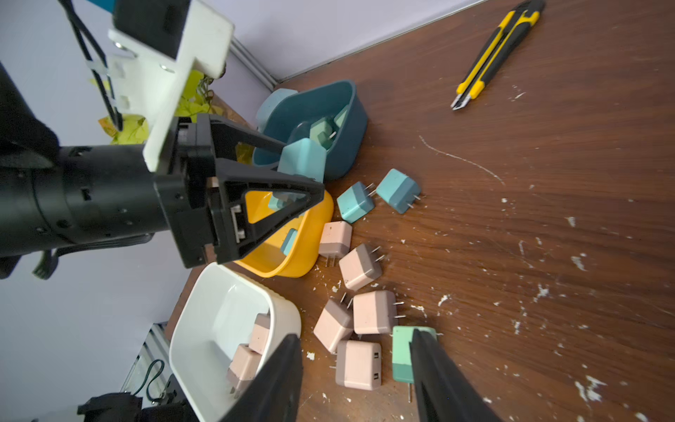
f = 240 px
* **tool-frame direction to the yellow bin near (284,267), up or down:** Down.
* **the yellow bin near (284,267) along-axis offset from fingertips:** 20.0cm.
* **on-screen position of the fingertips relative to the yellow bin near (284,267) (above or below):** Below.
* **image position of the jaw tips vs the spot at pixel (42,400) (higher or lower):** Higher.
